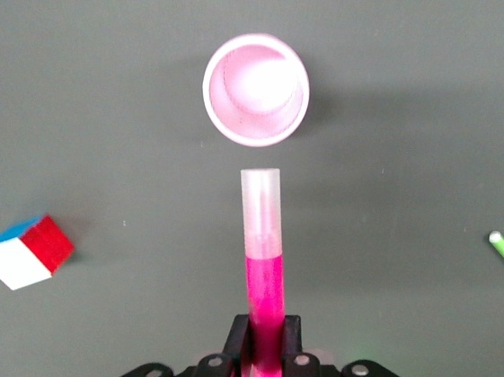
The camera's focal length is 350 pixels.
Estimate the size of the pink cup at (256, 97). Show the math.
Physical size ≈ 9.0 cm
Endpoints: (256, 34), (256, 145)
Size in the image = 145 - 34 = 111 px
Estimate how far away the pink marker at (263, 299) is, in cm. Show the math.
Physical size ≈ 1.5 cm
Endpoints: (248, 300), (283, 298)
Size in the image = √((283 - 248)² + (300 - 298)²) = 35 px
Distance = focal length · physical size / size in the image = 350 · 1.5 / 35 = 15.0 cm
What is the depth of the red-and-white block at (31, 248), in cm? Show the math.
Physical size ≈ 7.6 cm
Endpoints: (22, 223), (43, 279)
Size in the image = √((43 - 22)² + (279 - 223)²) = 60 px
Distance = focal length · physical size / size in the image = 350 · 7.6 / 60 = 44.3 cm
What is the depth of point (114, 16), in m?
0.347
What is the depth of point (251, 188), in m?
0.140
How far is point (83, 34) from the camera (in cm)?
35.3
